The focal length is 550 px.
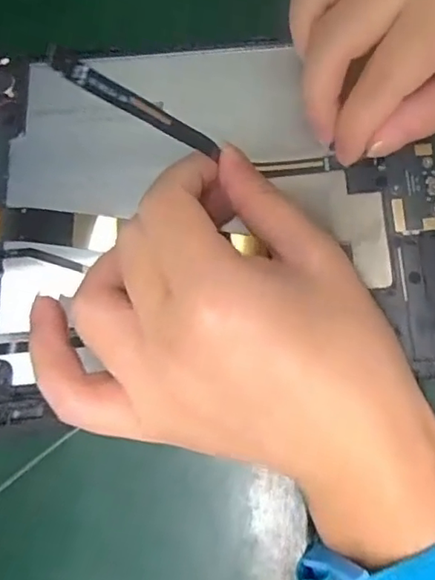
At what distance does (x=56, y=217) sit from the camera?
0.239 meters

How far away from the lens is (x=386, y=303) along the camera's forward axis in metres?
0.225

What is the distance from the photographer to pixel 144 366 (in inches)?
7.46

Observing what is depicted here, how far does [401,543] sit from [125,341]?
0.339 ft

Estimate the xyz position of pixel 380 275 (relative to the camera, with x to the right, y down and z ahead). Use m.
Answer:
(0.067, -0.008, 0.225)

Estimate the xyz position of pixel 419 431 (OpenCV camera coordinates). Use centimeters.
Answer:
(6.6, 4.2, 19.1)

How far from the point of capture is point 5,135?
0.241 meters

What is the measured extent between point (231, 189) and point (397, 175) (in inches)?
2.85

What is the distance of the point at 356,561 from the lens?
0.644 ft

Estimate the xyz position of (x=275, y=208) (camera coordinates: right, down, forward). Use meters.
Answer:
(0.021, -0.032, 0.200)

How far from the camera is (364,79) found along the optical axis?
0.188 meters

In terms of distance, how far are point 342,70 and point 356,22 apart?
1.9 cm

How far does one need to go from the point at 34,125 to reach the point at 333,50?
135mm

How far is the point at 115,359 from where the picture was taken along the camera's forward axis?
19.6 centimetres

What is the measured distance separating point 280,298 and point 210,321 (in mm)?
22

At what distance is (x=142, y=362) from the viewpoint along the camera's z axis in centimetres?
19.0

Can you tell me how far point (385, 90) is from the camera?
0.606 feet
